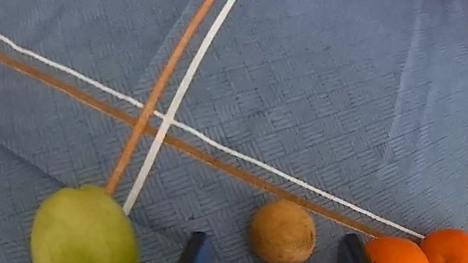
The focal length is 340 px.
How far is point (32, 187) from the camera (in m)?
0.110
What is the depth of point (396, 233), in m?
0.157
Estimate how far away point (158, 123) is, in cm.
13.3
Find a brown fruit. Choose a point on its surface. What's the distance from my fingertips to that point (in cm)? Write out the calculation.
Where the fingertips would meet: at (270, 239), depth ~ 13.1 cm
Brown fruit: at (281, 232), depth ~ 12.0 cm
Forward = object depth - fingertip depth = 12.0 - 13.1 = -1.1 cm
Right of the fingertips ~ 0.4 cm
Down from the fingertips ~ -0.5 cm
Straight-line distance = sqrt(forward**2 + right**2 + down**2) = sqrt((-1.1)**2 + 0.4**2 + (-0.5)**2) = 1.3 cm
